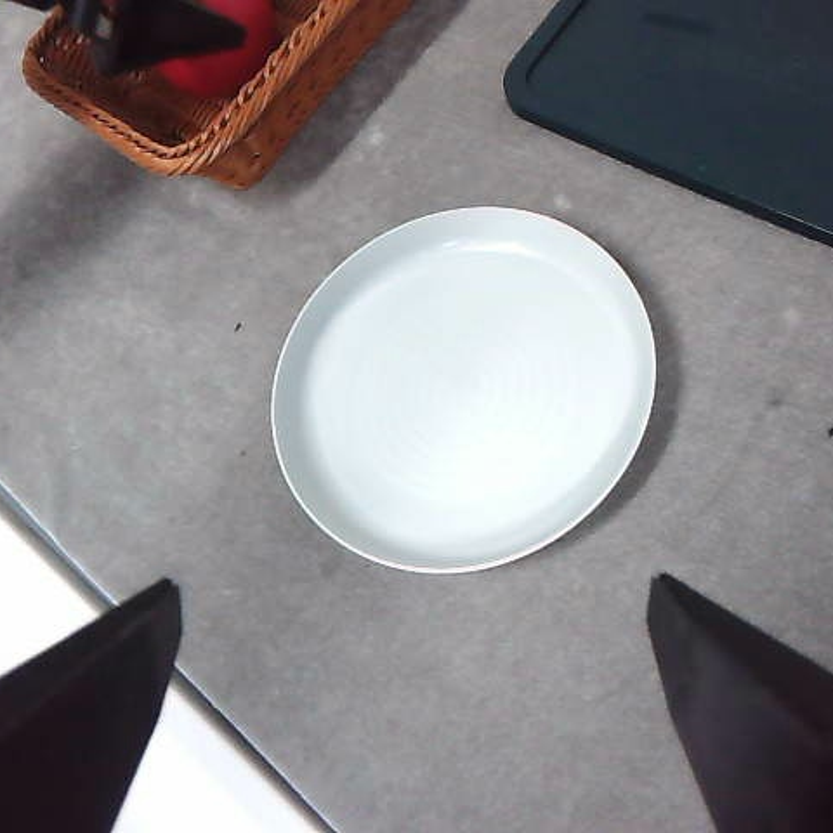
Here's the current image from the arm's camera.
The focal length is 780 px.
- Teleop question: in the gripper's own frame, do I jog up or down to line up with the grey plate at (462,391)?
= down
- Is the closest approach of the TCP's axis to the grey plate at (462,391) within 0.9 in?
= No.
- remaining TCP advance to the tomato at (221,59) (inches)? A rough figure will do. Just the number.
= 16
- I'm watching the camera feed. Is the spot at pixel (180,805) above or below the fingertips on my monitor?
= Below.
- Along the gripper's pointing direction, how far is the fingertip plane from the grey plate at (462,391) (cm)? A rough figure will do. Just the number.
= 25
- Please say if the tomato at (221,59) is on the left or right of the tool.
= left
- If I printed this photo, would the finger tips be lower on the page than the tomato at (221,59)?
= Yes.
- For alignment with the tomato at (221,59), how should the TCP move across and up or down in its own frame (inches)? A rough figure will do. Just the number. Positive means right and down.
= [-4, -4]
